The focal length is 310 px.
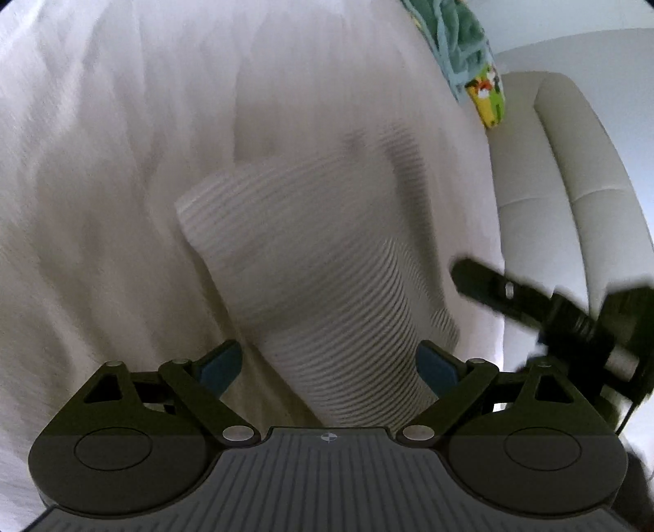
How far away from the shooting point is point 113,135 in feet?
0.38

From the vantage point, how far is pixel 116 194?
0.12 metres

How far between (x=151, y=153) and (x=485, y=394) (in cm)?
18.1

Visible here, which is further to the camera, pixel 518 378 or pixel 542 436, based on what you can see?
pixel 518 378

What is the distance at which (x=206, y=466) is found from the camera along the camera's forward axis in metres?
0.05

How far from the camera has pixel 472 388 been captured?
77 millimetres

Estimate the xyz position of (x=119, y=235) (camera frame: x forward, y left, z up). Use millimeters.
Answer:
(120, 99, 18)

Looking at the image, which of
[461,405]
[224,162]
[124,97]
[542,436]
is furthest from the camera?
[224,162]

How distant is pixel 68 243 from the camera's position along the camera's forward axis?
0.10 m

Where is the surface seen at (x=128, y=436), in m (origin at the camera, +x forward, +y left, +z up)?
(0.051, 0.045, -0.037)

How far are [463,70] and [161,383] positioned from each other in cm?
93.1

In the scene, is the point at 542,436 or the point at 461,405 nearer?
the point at 542,436

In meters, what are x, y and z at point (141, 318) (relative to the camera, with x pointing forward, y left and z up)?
(0.124, 0.088, -0.021)

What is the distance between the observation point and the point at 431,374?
12.0 centimetres

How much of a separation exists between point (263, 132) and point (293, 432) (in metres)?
0.19

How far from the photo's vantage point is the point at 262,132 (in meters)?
0.19

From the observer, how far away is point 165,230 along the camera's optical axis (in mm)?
139

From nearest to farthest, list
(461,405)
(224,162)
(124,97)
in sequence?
(461,405), (124,97), (224,162)

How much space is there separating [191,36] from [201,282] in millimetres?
174

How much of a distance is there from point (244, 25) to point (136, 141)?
154mm

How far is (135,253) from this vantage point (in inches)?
4.93
